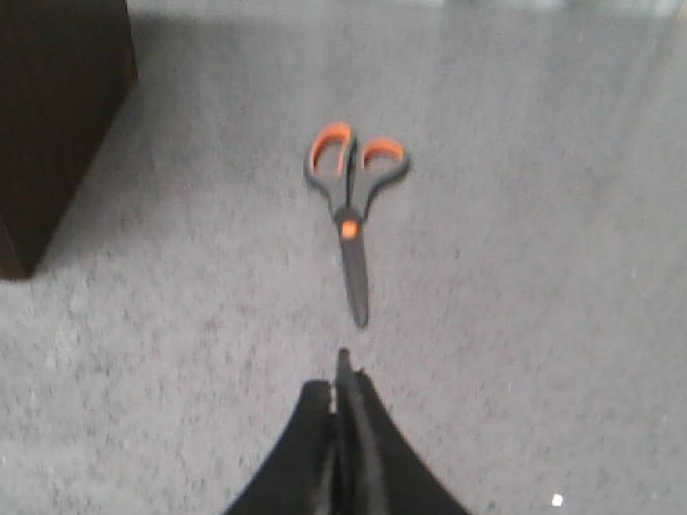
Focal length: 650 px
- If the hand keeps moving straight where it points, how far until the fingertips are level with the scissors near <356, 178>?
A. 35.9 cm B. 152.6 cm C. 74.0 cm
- A. 35.9 cm
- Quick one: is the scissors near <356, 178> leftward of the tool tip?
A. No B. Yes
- A. No
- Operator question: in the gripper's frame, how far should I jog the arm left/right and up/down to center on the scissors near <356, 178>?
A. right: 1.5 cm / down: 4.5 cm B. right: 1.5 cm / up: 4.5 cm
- A. right: 1.5 cm / down: 4.5 cm
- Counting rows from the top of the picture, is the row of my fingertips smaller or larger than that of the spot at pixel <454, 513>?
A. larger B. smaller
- B. smaller
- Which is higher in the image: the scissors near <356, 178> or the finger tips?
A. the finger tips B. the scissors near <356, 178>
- B. the scissors near <356, 178>
